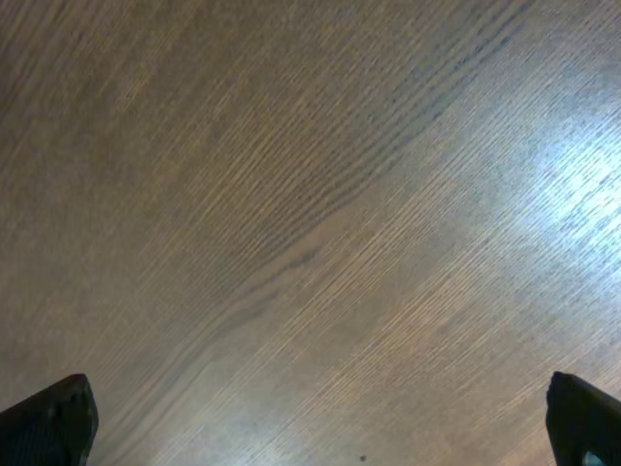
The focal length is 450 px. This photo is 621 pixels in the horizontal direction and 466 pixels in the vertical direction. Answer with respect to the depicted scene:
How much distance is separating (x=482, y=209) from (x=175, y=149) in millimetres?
181

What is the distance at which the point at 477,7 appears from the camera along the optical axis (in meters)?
0.23

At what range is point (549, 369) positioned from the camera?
0.31m

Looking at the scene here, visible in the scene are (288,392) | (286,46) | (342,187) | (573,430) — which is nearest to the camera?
(573,430)

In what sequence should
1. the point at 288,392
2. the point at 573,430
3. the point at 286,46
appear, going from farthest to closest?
1. the point at 288,392
2. the point at 286,46
3. the point at 573,430

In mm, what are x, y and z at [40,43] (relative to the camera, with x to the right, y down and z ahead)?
(-140, -98, 232)

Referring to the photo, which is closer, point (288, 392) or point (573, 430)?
point (573, 430)

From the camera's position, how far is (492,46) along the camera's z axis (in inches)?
9.30

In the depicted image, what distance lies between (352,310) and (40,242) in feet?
0.64

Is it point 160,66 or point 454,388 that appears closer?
point 160,66

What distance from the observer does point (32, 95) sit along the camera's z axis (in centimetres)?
24.1

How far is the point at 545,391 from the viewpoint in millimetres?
314

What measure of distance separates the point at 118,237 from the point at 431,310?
0.20 m

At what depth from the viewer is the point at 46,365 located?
11.83 inches

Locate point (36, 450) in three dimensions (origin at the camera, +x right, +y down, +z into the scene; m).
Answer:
(-0.049, 0.039, 0.080)

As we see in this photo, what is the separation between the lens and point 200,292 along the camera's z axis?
0.928 feet

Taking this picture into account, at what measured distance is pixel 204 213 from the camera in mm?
265

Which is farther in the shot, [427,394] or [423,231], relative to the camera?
[427,394]

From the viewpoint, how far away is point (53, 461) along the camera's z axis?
0.09 m

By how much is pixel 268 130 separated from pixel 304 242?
70 mm

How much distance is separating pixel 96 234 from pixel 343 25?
0.604 ft

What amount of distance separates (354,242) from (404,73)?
100 mm

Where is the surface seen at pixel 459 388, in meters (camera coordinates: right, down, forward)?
(0.104, 0.108, 0.312)
